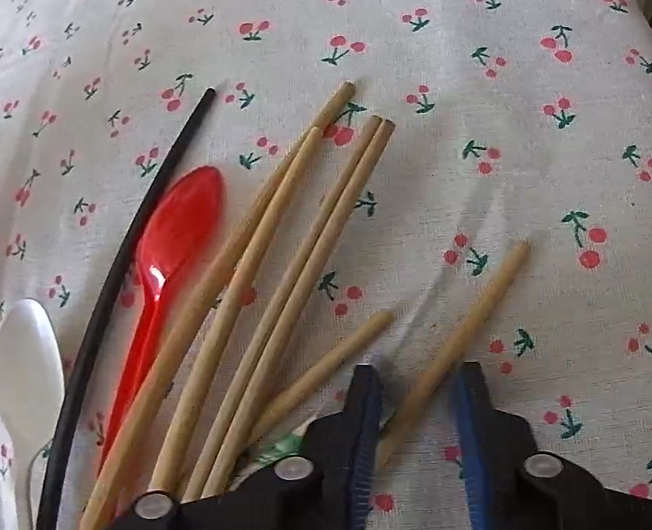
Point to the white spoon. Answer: (31, 366)
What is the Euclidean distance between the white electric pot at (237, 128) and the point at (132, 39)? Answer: not in this picture
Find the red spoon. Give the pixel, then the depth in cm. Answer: (175, 222), 15.1 centimetres
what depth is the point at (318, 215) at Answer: around 13.6 centimetres
